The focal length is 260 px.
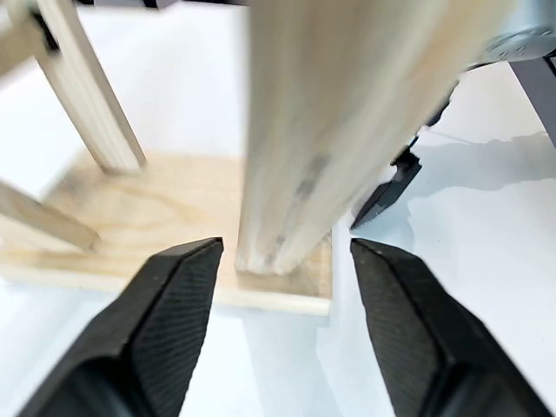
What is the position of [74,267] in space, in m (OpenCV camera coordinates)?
(-0.148, 0.028, 0.186)

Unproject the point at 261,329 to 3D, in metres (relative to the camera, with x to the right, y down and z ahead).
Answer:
(-0.016, 0.072, 0.184)

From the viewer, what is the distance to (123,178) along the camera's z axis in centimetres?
23.6

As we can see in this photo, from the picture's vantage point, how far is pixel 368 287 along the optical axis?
3.26 inches

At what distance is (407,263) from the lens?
6.9 cm

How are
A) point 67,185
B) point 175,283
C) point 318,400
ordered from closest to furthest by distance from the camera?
point 175,283 → point 318,400 → point 67,185

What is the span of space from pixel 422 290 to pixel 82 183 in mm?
274

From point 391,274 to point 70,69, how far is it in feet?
0.739

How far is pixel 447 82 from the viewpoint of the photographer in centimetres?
6.7

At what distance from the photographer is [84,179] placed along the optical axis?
0.234 m

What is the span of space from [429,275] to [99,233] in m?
0.225

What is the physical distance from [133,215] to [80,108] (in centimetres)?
8.3

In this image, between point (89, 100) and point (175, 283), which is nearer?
point (175, 283)

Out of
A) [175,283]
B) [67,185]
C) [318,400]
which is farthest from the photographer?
[67,185]

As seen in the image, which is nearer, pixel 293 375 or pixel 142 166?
pixel 293 375

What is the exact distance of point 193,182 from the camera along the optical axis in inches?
9.32

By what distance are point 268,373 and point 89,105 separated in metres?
0.223

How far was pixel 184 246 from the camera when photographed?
86mm

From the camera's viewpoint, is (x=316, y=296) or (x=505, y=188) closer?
(x=316, y=296)

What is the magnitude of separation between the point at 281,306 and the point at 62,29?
21.8cm

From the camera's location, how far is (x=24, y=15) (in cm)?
13.9

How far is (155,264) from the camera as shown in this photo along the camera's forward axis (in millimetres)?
69

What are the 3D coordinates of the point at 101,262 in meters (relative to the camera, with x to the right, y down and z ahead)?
(-0.131, 0.026, 0.189)
